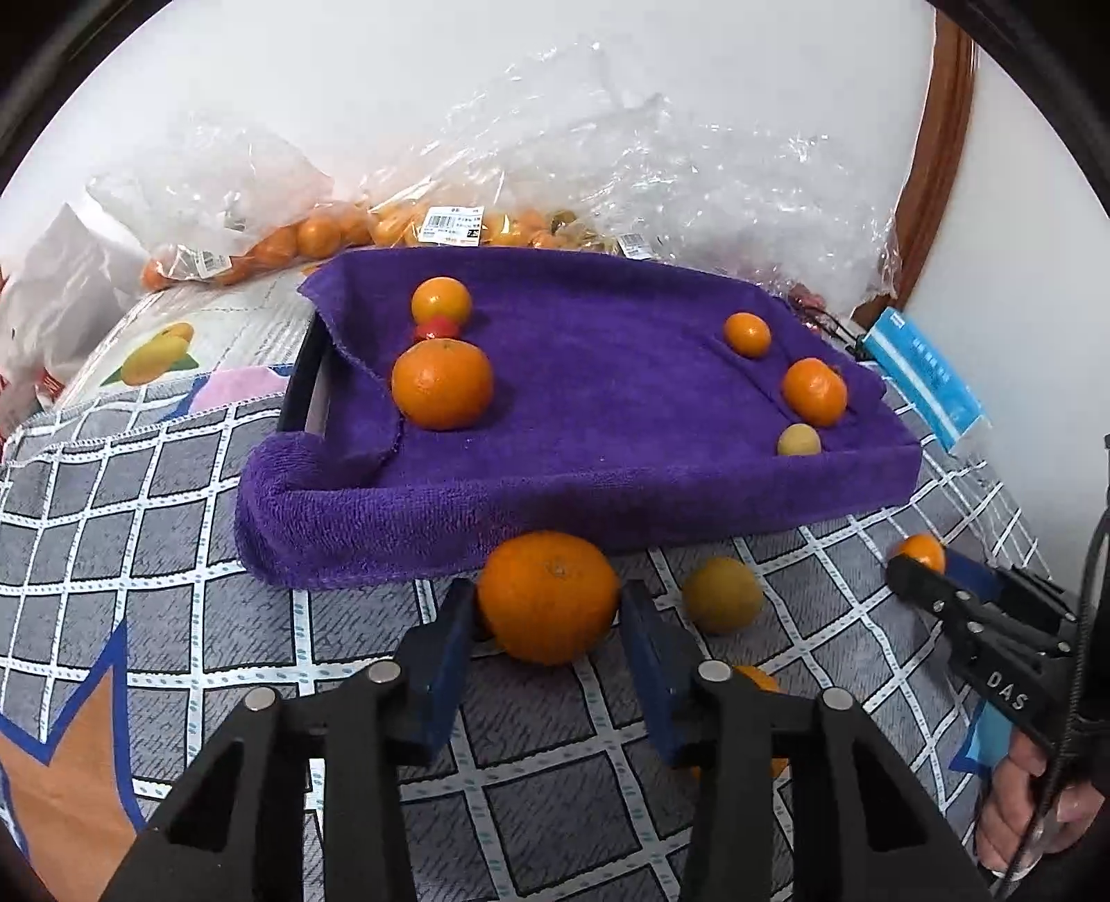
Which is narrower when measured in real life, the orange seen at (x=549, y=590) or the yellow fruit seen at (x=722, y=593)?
yellow fruit
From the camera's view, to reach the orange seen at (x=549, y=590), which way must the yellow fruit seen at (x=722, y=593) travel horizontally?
left
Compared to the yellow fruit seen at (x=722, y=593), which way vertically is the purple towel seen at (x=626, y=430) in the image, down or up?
up
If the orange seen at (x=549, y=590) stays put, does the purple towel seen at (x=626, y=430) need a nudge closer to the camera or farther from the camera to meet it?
closer
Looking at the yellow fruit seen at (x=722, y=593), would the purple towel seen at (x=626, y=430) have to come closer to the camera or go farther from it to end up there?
closer
